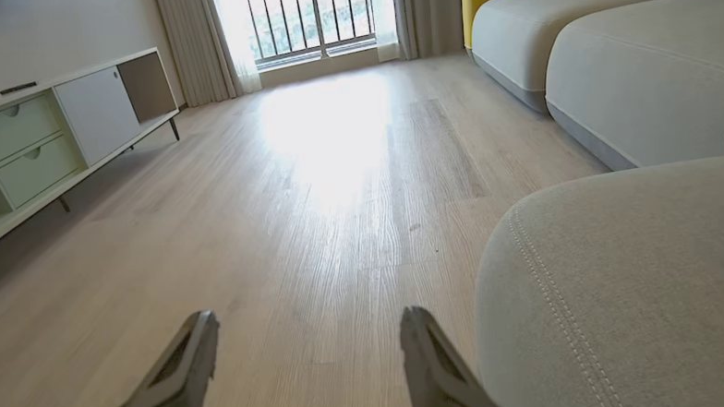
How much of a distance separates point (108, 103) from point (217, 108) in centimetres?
131.6

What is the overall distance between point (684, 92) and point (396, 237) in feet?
1.99

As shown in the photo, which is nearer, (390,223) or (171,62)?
(390,223)

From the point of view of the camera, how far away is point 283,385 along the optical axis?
0.74 meters

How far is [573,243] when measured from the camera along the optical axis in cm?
40.2

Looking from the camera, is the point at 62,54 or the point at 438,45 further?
the point at 438,45

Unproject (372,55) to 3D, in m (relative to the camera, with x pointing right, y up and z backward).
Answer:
(0.068, 1.084, -3.543)

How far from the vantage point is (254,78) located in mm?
3511

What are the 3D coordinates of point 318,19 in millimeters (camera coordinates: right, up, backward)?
(-330, 1343, -3489)

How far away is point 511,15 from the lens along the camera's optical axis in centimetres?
188.6

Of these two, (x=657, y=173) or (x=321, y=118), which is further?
(x=321, y=118)

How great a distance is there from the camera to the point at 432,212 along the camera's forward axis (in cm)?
122.7

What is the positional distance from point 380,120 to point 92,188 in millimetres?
1353

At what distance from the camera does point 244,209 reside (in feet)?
4.79

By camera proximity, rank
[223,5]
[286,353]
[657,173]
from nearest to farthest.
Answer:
[657,173] → [286,353] → [223,5]

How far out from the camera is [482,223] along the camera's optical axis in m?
1.13

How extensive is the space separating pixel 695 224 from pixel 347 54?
3344 mm

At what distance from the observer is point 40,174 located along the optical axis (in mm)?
1421

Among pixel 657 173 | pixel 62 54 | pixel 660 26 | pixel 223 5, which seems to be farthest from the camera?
pixel 223 5

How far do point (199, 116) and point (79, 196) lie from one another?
123.7cm

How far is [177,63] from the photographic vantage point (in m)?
3.35

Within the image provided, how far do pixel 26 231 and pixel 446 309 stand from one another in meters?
1.67

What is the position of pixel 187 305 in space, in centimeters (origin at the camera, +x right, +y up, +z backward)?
(-40.4, -23.7, -100.6)
